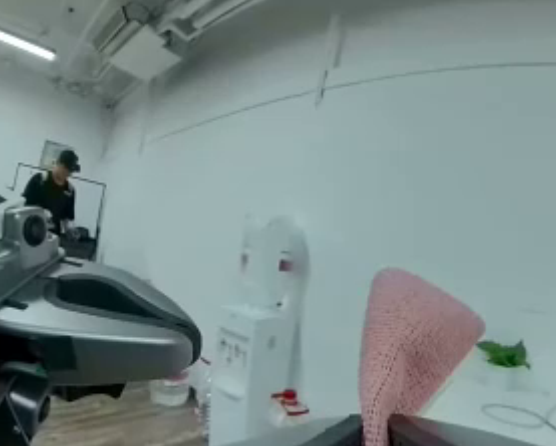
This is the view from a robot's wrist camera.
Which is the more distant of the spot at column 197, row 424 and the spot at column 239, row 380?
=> The spot at column 197, row 424 is further.
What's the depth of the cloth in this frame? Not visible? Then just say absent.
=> I'd say 0.10 m.
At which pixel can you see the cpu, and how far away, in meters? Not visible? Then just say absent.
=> absent
